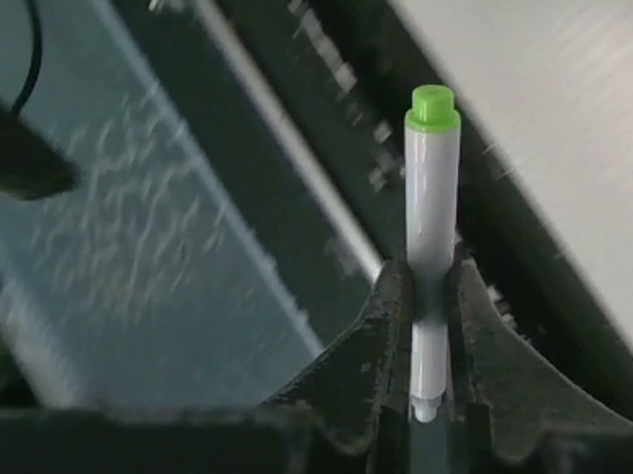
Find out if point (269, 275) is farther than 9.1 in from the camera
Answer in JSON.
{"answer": true}

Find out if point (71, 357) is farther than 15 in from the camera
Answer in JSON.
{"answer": true}

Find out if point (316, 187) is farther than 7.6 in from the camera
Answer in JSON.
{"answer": true}

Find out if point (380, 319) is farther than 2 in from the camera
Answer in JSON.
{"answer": true}

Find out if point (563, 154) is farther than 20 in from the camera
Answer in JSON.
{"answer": false}

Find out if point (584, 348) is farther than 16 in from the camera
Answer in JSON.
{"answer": false}

